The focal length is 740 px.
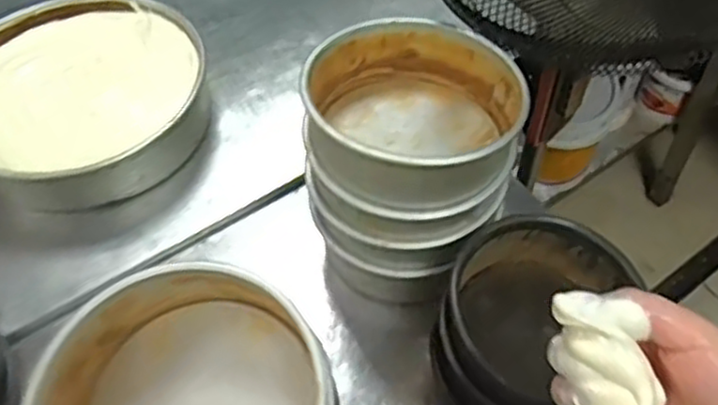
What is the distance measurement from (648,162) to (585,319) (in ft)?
5.448

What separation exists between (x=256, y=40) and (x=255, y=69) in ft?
0.163

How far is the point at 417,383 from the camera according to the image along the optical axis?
2.312 ft

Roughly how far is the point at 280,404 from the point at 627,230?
130.6 cm

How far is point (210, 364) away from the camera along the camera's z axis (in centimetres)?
58.1

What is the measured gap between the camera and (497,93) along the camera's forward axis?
0.680 meters

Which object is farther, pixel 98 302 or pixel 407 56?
pixel 407 56

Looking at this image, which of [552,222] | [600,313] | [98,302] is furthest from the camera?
[552,222]

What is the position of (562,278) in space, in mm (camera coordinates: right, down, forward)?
(187, 70, 667)

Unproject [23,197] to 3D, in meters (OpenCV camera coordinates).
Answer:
(-0.340, -0.007, 0.814)

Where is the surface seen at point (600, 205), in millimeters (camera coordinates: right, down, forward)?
(557, 8, 1658)

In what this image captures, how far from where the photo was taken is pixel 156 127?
2.620ft

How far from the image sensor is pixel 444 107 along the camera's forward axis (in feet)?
2.352

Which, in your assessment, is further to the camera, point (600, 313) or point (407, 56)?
point (407, 56)

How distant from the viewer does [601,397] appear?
14.30 inches

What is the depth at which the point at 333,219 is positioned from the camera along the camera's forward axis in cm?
67.0

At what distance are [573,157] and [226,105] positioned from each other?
0.774 meters

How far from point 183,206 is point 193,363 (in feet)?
0.894

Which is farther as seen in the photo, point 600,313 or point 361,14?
point 361,14

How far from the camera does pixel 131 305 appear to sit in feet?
1.822

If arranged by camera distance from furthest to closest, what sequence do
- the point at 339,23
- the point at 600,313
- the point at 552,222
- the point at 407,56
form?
the point at 339,23, the point at 407,56, the point at 552,222, the point at 600,313

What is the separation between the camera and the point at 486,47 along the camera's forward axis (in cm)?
65.9

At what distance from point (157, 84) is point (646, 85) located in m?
1.138
